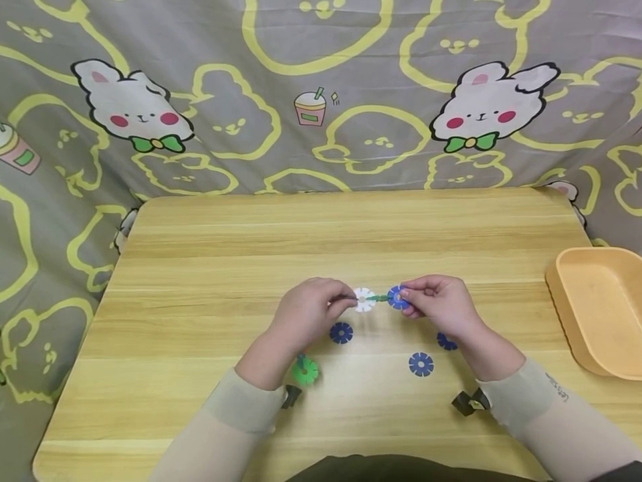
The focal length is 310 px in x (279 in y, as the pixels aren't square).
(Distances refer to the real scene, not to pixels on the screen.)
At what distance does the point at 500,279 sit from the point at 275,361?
45.7 centimetres

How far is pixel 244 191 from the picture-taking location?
761 mm

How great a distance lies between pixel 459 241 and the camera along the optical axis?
2.100 ft

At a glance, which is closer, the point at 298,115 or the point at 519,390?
the point at 519,390

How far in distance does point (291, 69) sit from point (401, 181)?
0.355 meters

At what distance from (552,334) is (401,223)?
36.1 centimetres

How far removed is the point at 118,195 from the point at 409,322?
2.234 ft

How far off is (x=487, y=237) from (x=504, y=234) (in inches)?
1.58

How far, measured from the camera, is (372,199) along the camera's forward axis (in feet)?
2.378

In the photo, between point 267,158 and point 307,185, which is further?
point 307,185

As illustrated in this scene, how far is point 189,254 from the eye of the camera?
0.689 meters

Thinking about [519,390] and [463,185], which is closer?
[519,390]

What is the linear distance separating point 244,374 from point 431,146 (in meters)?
0.556

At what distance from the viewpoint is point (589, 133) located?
0.523 metres

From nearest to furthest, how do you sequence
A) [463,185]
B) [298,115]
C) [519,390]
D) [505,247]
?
[519,390] → [298,115] → [505,247] → [463,185]

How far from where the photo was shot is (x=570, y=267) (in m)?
0.519

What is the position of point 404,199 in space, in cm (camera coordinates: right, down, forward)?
(19.8, -10.9, 71.7)

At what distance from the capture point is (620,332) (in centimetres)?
48.3

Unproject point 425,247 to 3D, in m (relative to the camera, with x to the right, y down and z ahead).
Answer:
(0.222, 0.015, 0.640)

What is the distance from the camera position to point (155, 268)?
0.679m

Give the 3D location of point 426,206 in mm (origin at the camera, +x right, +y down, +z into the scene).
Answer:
(245, -89, 698)

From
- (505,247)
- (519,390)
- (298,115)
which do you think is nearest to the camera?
(519,390)

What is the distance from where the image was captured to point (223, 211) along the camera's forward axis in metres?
0.750
